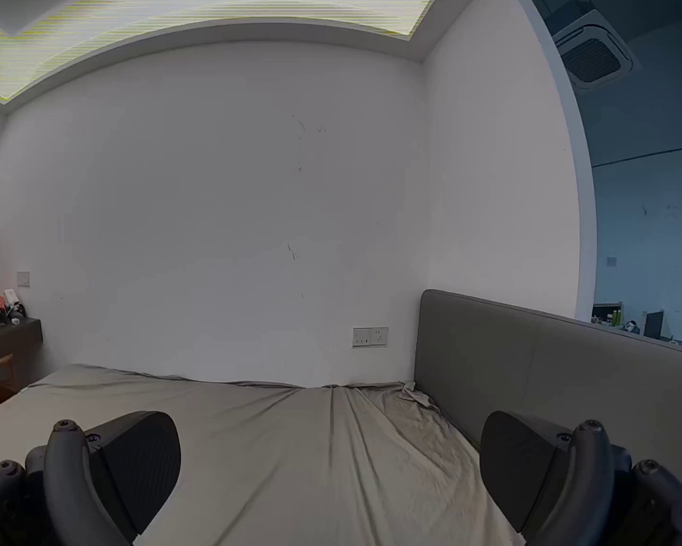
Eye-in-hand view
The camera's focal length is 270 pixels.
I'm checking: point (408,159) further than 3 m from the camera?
No
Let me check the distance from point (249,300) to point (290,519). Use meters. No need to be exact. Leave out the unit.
0.91
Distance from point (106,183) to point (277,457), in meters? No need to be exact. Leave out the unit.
1.49
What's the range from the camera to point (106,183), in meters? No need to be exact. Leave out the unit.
0.99
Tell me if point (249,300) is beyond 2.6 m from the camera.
No
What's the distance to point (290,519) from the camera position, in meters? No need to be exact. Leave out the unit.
0.45
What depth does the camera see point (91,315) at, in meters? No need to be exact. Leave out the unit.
1.01
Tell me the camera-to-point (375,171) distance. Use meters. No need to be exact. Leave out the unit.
1.25
